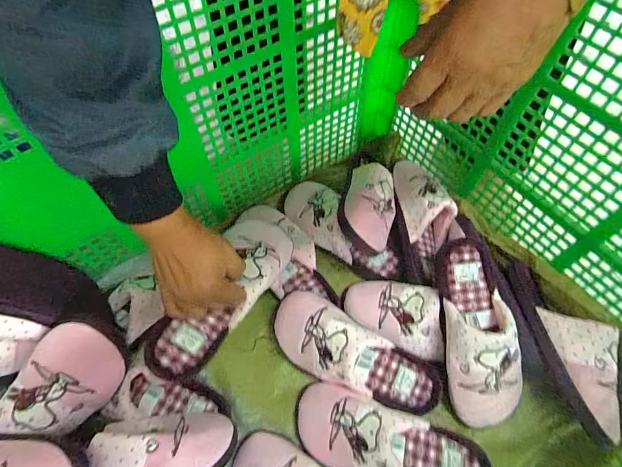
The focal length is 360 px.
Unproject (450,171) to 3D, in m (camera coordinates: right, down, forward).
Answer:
(0.236, -0.104, 0.623)

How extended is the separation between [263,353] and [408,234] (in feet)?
0.95

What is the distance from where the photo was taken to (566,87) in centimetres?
41.0

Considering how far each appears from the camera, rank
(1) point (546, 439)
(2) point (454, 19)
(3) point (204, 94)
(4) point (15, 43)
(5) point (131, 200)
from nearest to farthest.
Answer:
(4) point (15, 43) → (2) point (454, 19) → (5) point (131, 200) → (3) point (204, 94) → (1) point (546, 439)

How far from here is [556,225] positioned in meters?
0.51

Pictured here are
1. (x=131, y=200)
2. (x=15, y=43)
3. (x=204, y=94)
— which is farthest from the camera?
(x=204, y=94)

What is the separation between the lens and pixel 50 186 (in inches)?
15.84

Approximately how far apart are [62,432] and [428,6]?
55.5 centimetres

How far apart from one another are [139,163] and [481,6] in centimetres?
27.5

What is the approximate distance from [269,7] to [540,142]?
1.216 ft

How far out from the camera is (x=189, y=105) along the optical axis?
1.451ft

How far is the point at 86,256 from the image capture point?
0.51 m

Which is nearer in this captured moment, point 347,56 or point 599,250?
point 599,250

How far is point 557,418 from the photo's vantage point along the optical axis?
502mm

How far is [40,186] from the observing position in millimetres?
396

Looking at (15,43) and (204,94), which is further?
(204,94)

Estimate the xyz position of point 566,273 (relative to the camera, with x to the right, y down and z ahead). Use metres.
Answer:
(0.369, 0.058, 0.532)

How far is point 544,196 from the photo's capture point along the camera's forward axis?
1.647 feet

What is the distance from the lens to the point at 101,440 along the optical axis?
37.8 cm

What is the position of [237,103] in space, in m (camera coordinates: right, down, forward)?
(-0.098, -0.173, 0.484)

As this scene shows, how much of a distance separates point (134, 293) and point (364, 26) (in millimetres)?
432

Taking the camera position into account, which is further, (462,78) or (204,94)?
(204,94)

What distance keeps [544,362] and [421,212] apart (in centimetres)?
26.0
